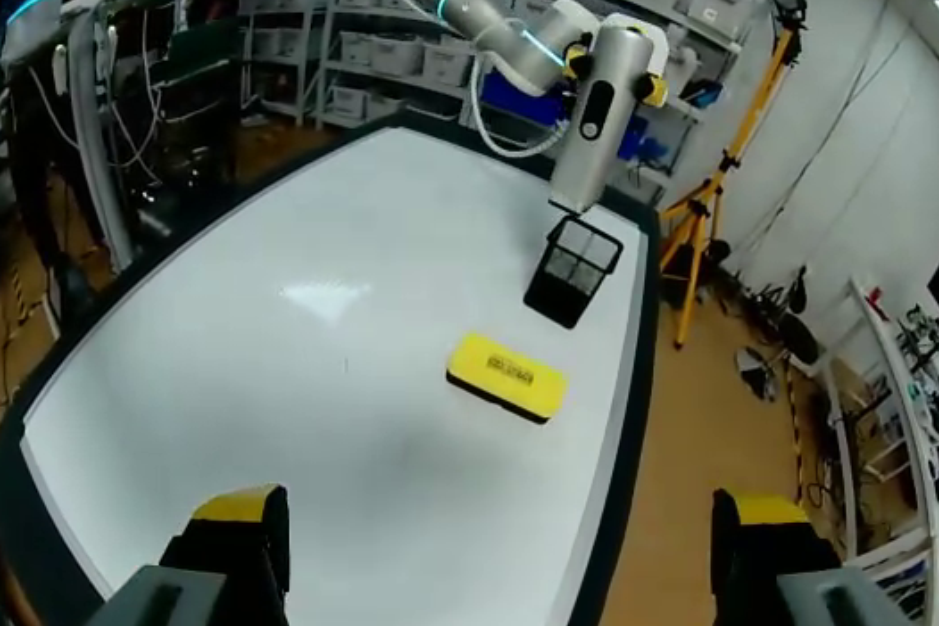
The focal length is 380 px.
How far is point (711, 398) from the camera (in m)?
1.586
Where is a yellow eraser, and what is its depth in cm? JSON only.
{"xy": [484, 368], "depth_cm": 34.5}
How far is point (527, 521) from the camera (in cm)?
28.7
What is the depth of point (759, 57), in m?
1.325
